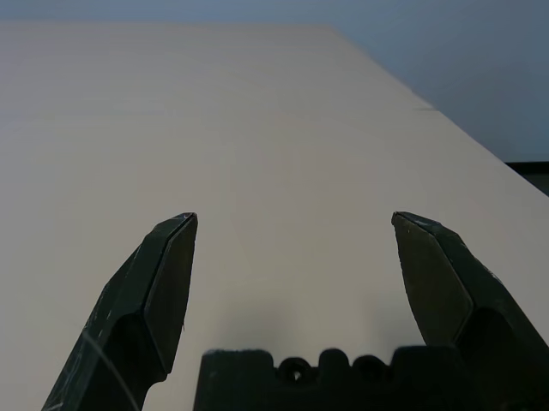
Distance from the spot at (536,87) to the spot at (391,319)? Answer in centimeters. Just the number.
133.4
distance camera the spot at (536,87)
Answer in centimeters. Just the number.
111.8
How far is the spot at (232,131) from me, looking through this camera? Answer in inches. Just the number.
14.0
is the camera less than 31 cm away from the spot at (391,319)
Yes.
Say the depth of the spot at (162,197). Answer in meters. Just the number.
0.261
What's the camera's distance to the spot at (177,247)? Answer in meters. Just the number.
0.101
